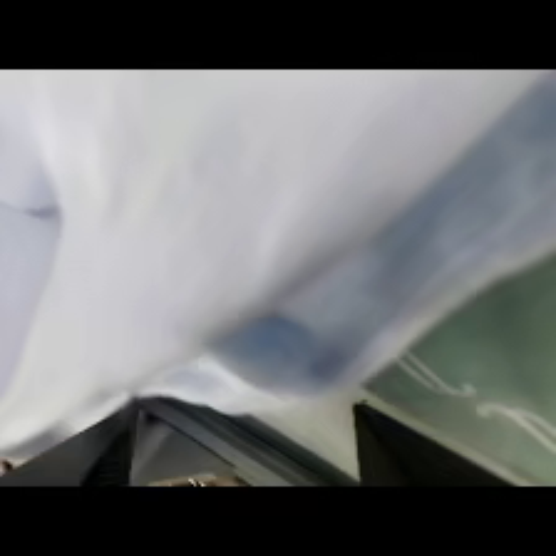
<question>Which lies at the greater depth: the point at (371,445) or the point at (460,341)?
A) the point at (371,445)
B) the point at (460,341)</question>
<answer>A) the point at (371,445)</answer>
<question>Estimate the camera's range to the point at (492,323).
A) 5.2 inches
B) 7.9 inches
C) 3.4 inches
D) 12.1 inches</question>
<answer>A) 5.2 inches</answer>
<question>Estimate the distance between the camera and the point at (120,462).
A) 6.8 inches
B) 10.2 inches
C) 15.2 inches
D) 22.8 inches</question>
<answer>A) 6.8 inches</answer>
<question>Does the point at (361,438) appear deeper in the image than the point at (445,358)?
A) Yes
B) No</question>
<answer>A) Yes</answer>
